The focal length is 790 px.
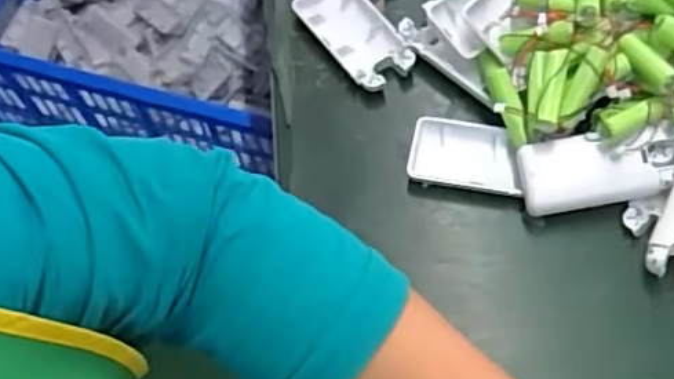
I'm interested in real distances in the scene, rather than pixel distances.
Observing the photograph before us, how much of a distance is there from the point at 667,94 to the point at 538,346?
0.172m

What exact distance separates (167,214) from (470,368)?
16.1 centimetres

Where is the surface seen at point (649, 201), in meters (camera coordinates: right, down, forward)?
(0.197, 0.007, 0.477)

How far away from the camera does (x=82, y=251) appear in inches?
12.83

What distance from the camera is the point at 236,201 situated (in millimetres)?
385

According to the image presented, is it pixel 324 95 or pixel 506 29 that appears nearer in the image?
pixel 506 29

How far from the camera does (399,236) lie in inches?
19.43

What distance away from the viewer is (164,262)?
36.0 centimetres

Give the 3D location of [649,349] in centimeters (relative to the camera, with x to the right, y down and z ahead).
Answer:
(18.6, 9.4, 44.1)

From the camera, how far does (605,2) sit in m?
0.503

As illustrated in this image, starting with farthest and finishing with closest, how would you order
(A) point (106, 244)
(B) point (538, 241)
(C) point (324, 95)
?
1. (C) point (324, 95)
2. (B) point (538, 241)
3. (A) point (106, 244)

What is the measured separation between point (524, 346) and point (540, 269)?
5.3 centimetres

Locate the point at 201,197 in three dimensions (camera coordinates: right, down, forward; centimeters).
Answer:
(-6.1, 0.5, 37.7)

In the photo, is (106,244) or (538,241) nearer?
(106,244)

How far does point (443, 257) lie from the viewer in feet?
1.594

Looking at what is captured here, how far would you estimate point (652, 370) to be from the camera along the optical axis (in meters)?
0.435

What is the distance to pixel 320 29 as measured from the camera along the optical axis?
1.907 feet

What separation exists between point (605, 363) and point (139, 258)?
26.9 cm

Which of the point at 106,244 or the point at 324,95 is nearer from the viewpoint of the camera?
the point at 106,244

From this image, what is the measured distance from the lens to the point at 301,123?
55.7 centimetres

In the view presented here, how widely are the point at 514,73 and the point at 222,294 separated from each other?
24.7cm

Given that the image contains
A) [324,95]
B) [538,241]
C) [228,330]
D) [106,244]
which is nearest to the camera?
[106,244]

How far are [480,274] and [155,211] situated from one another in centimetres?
21.3
